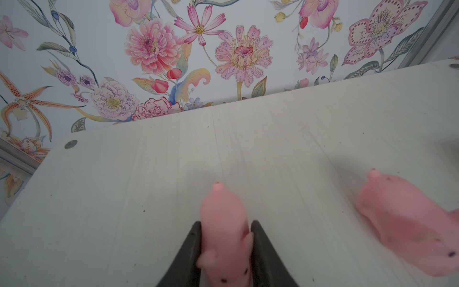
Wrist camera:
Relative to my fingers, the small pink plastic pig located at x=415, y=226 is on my right.
